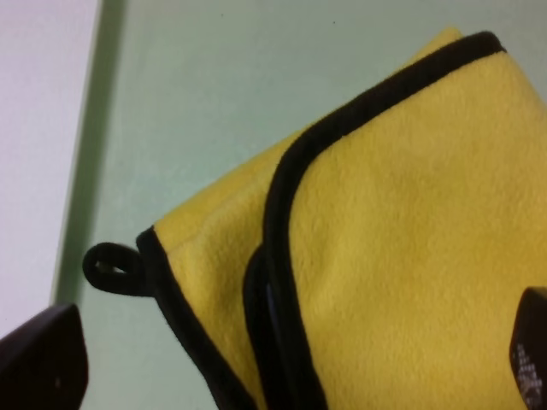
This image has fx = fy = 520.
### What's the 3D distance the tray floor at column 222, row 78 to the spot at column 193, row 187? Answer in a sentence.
The distance is about 5.1cm.

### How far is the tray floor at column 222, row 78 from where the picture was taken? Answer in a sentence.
It's roughly 23.4cm from the lens.

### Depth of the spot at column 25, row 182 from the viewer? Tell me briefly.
Looks like 25.3cm.

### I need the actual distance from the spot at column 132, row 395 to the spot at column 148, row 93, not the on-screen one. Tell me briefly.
About 13.6cm, straight-line.

